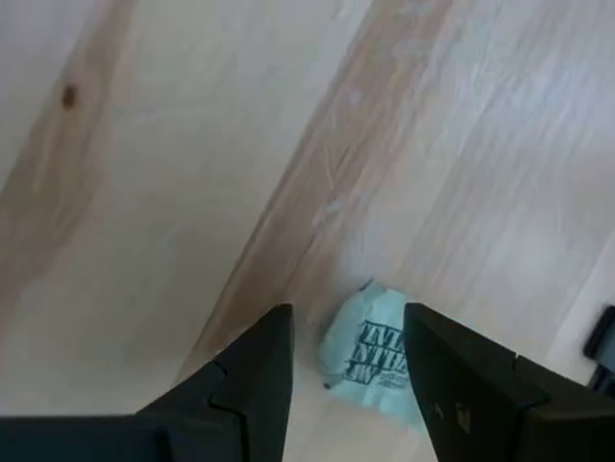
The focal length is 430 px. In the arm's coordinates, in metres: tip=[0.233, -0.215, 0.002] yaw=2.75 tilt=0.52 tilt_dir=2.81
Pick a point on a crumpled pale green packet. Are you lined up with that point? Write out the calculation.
Crumpled pale green packet: pixel (370, 358)
Where the gripper would land: (325, 303)
Gap right in the image ≈ 0.012 m
Gap up in the image ≈ -0.018 m
Image right, in the arm's axes = (cos(yaw), sin(yaw)) = (cos(2.75), sin(2.75)) = (-0.924, 0.382)
Image up, in the arm's axes = (-sin(yaw), cos(yaw)) = (-0.382, -0.924)
Move = gap right × image right + gap up × image up = 0.012 × (-0.924, 0.382) + (-0.018) × (-0.382, -0.924) = (-0.004, 0.021) m
Goal = tip + move = (0.233, -0.215) + (-0.004, 0.021) = (0.229, -0.194) m
Distance to move = √((-0.004)² + 0.021²) = 0.021 m
Lined up (within 0.02 m)? 0.021 ≥ 0.02, so no
